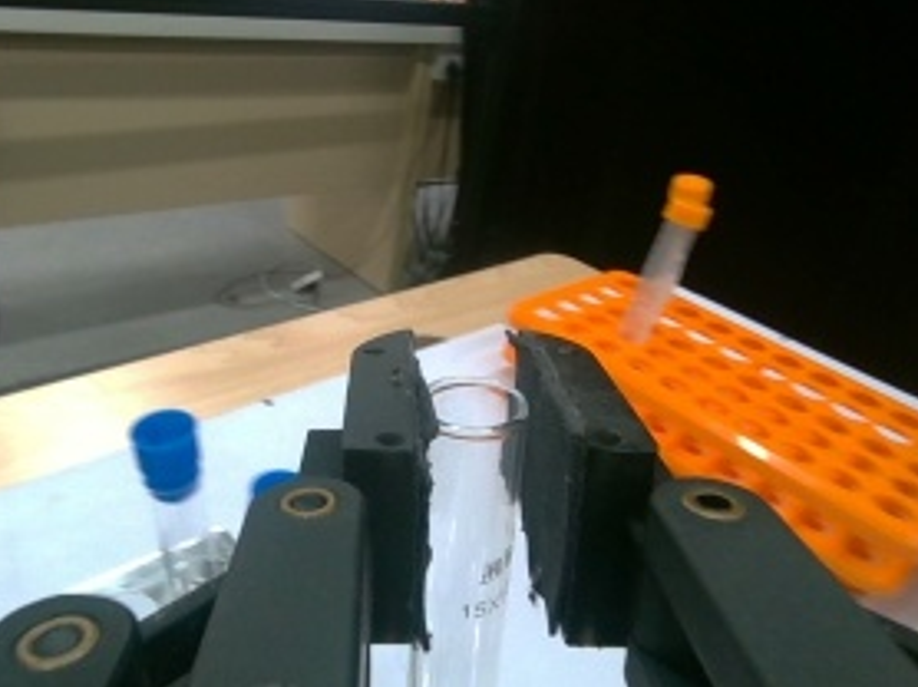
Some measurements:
To grasp the blue cap @ column 166, row 431, the gripper must open about 0.5in.
Judging from the image, the blue cap @ column 166, row 431 is about 0.9in long.
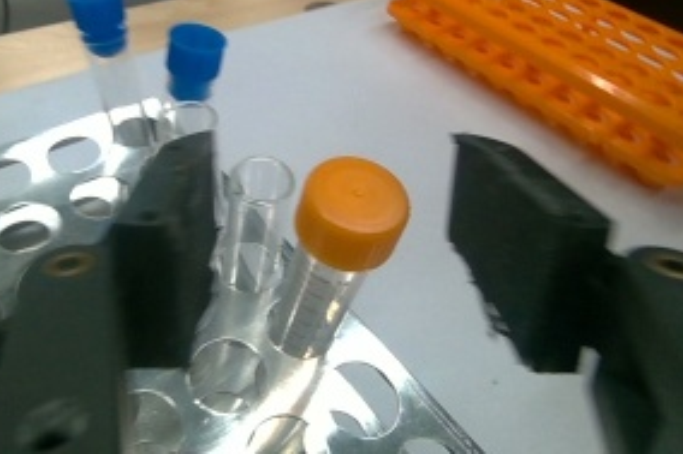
To grasp the wide orange screw cap @ column 354, row 202, the gripper must open about 0.7in.
